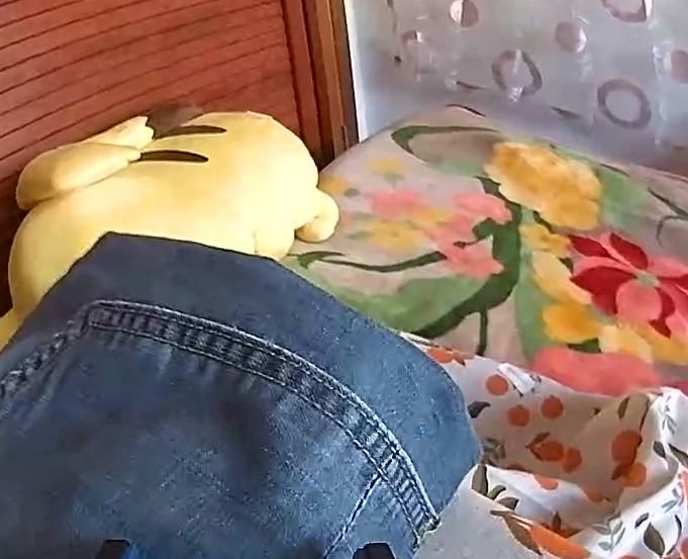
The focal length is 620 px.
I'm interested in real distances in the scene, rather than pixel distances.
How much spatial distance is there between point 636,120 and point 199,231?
1.42 metres

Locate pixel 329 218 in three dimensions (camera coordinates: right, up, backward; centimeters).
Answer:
(-1.5, 7.1, -74.8)

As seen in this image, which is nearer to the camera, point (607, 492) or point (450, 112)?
point (607, 492)

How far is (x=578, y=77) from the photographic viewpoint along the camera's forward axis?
5.346ft

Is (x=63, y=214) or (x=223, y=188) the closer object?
(x=63, y=214)

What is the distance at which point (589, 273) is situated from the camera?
29.95 inches

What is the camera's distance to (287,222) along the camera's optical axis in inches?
27.19

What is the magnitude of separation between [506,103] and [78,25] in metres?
1.39

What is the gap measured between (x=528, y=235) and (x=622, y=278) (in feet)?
0.44

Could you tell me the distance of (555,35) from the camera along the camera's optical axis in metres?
1.61

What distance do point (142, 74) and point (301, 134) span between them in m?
0.36

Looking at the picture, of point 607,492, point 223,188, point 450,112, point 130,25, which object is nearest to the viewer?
point 607,492

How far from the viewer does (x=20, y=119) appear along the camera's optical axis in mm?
644

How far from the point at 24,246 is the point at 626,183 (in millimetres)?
863

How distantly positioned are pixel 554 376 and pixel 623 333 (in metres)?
0.14

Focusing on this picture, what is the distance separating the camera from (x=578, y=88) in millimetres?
1643

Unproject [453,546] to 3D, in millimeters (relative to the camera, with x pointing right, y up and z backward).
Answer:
(32, -72, -164)

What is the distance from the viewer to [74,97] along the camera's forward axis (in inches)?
27.47

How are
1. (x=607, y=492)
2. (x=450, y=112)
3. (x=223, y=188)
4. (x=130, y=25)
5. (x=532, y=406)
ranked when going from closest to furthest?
(x=607, y=492), (x=532, y=406), (x=223, y=188), (x=130, y=25), (x=450, y=112)

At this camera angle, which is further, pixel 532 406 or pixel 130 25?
pixel 130 25

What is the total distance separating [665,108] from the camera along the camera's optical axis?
1.51 meters

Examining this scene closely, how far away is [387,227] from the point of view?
782 millimetres

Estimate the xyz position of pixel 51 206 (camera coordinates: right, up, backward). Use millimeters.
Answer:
(-263, 75, -542)
